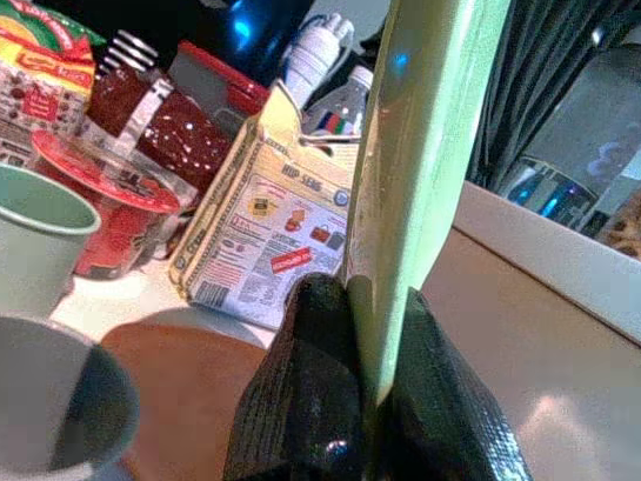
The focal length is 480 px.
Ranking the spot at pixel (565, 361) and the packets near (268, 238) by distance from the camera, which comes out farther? The packets near (268, 238)
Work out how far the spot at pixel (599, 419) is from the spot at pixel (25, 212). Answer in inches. Around 14.5 inches
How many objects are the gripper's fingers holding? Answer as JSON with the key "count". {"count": 1}
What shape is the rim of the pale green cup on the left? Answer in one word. Round
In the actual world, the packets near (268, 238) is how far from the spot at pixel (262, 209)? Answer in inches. Around 1.2 inches
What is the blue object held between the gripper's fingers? It's pale green, not blue.
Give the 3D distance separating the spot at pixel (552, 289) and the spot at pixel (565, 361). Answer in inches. Around 1.9 inches
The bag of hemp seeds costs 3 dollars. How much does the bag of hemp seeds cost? 3 dollars
